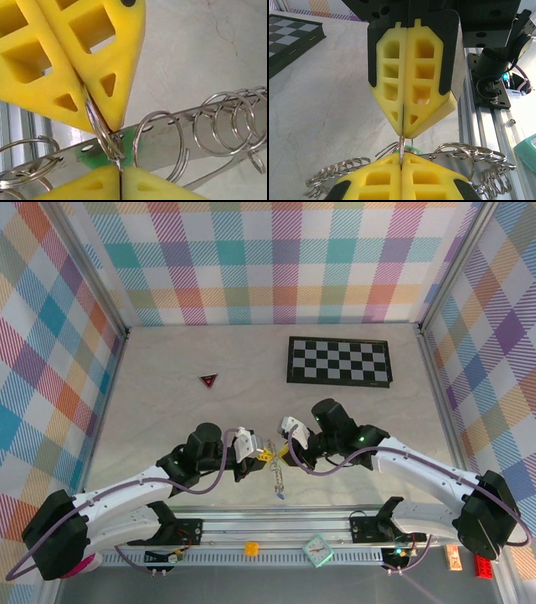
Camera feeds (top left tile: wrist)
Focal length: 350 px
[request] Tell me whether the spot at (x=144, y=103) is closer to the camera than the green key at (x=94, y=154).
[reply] No
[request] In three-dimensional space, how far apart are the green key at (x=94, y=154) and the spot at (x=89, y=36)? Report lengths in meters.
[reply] About 0.037 meters apart.
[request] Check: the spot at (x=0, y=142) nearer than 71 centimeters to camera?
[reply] Yes
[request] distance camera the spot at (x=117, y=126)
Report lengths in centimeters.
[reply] Its depth is about 9.9 centimeters.
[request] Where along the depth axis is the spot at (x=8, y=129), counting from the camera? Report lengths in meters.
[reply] Its depth is about 0.290 meters.
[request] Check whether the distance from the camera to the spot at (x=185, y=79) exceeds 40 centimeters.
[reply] No
